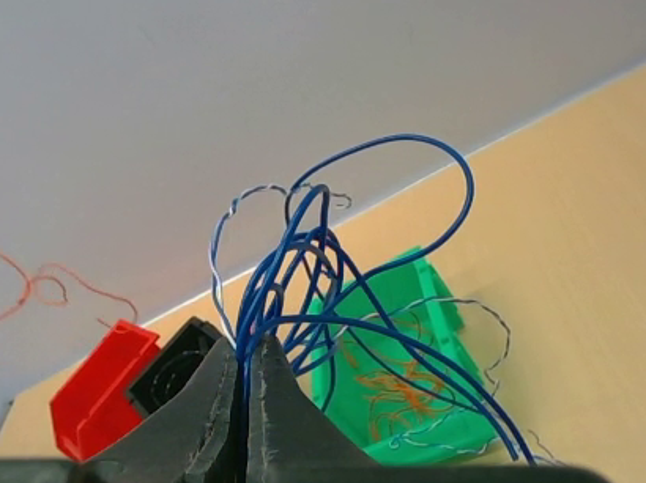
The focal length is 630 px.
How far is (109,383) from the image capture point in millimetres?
812

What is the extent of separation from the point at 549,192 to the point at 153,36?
45.2 cm

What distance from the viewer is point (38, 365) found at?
1009 millimetres

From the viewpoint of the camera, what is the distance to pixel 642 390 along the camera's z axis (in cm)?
43.9

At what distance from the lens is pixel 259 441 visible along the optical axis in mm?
84

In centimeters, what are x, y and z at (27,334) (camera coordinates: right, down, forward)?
(-47.9, 15.0, 96.5)

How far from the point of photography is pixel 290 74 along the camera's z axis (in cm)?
71.7

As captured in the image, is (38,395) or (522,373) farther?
(38,395)

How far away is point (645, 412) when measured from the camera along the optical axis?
1.398 ft

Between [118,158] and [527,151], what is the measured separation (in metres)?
0.487

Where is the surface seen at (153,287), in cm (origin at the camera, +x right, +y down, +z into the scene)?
(-25.2, 6.8, 90.5)

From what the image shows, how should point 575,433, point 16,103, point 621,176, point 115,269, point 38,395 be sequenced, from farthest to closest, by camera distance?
1. point 38,395
2. point 115,269
3. point 16,103
4. point 621,176
5. point 575,433

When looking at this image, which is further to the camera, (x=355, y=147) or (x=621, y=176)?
(x=355, y=147)

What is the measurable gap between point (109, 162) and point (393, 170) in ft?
1.177

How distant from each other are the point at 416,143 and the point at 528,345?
32.4cm

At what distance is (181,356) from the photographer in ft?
2.242

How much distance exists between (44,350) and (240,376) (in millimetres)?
989

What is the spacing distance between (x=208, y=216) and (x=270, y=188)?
0.097m

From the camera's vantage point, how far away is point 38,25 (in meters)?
0.678

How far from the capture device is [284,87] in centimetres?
72.4

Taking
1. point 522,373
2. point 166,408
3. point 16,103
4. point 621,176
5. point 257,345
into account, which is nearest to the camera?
point 166,408

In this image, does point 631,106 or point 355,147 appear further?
point 355,147

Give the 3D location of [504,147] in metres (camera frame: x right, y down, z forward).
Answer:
(0.207, -0.108, 0.739)
